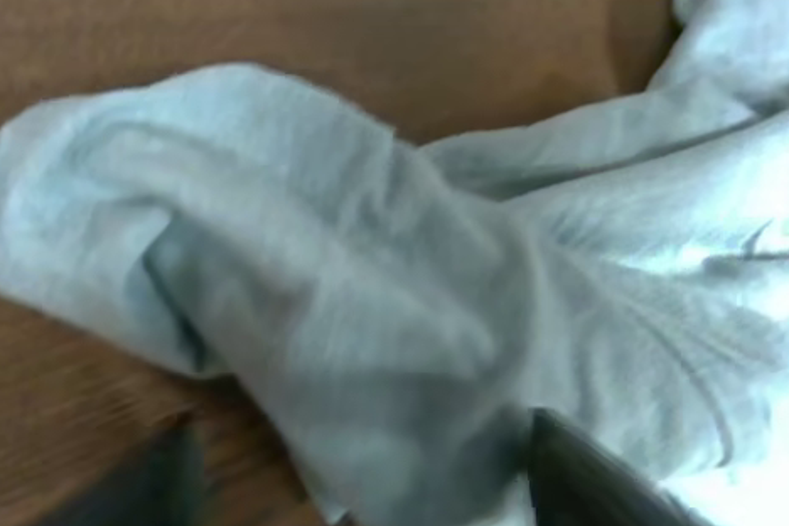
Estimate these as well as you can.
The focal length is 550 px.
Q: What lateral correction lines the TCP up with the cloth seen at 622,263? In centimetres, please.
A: It comes to 7.4 cm right.
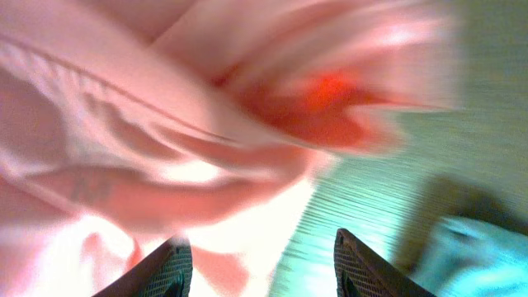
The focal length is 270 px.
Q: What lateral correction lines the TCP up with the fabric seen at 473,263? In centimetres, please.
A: It comes to 12.9 cm right.
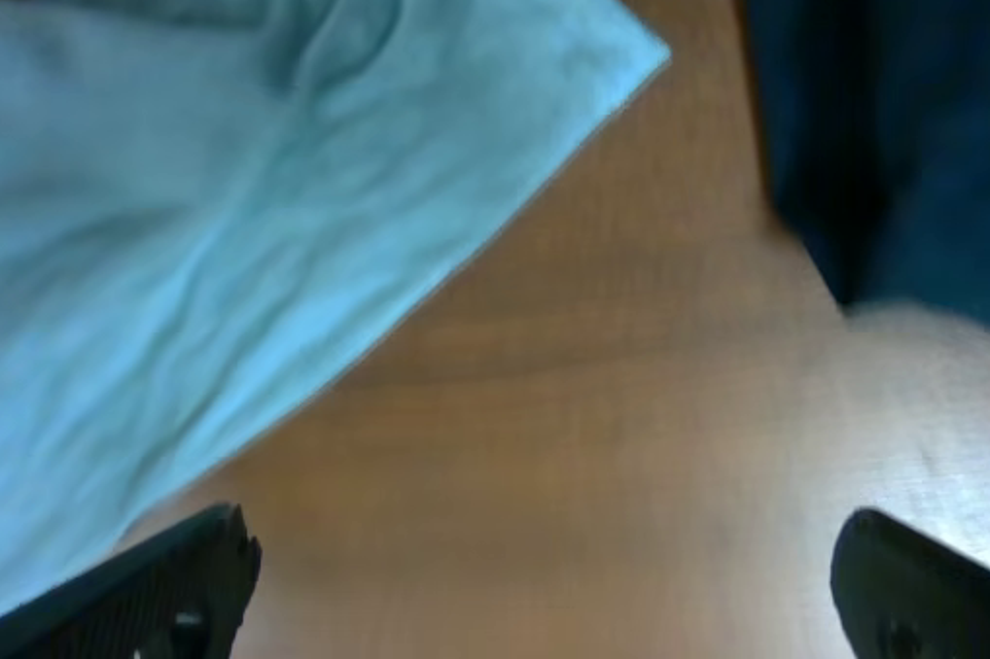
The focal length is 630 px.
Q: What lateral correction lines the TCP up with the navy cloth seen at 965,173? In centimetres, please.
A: It comes to 9.5 cm right.
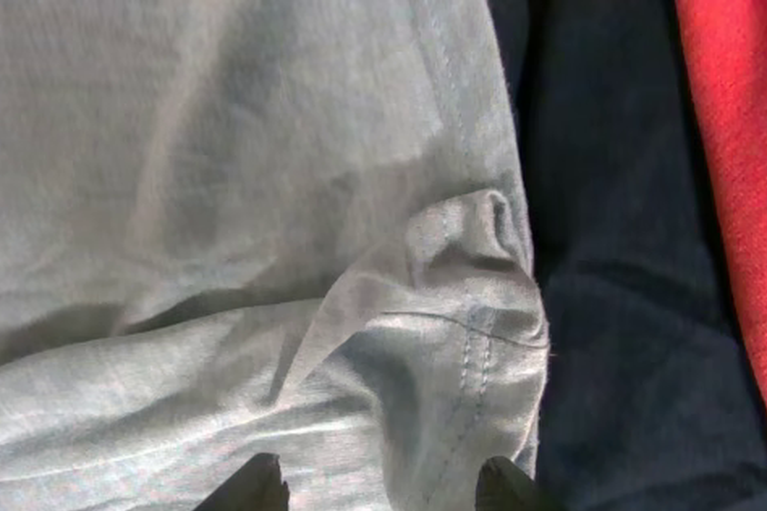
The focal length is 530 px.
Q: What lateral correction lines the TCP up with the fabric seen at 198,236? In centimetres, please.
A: It comes to 5.5 cm left.
